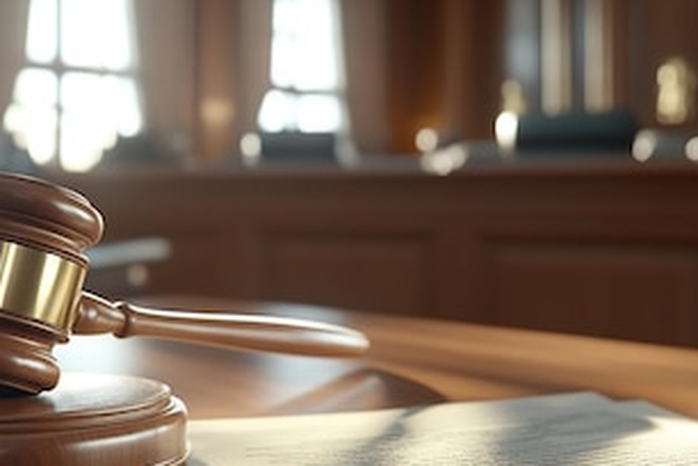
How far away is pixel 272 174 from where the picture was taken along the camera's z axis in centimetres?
348

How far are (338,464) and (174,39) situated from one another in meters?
7.11

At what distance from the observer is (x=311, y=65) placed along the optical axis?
28.4ft

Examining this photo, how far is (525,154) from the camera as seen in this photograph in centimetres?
359

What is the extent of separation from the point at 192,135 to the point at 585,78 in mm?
2896

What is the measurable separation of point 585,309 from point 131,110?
16.0 ft

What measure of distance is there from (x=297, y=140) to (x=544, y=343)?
126 inches

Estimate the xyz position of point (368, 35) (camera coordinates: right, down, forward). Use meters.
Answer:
(0.16, -1.59, 9.00)

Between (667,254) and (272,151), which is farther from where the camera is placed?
(272,151)

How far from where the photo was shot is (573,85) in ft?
27.1

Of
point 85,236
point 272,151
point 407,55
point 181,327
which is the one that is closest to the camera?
point 85,236

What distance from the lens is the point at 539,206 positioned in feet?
10.0

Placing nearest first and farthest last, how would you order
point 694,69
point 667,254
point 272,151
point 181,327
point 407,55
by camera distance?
point 181,327, point 667,254, point 272,151, point 694,69, point 407,55

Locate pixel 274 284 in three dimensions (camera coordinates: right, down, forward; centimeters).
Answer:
(-23, 16, 351)

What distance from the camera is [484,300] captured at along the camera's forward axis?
314cm

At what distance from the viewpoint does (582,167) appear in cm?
297

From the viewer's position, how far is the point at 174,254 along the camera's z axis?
368 cm

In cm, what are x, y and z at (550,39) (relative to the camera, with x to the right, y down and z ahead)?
(151, -145, 840)

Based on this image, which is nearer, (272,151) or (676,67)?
(272,151)

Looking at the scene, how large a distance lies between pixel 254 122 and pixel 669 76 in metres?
2.93

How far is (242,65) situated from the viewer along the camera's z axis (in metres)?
8.02

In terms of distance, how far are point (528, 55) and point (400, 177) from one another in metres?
5.64

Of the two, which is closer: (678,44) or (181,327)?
(181,327)
